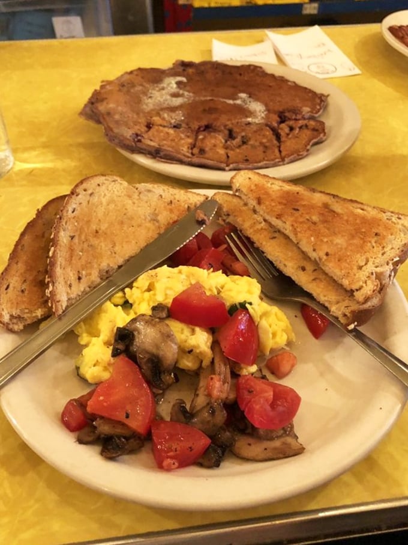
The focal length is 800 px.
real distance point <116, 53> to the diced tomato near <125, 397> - 517 mm
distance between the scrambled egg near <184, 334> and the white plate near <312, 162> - 227 mm
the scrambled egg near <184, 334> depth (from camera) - 464 mm
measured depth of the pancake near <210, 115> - 679 mm
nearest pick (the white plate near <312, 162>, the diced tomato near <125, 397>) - the diced tomato
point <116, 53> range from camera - 856 mm
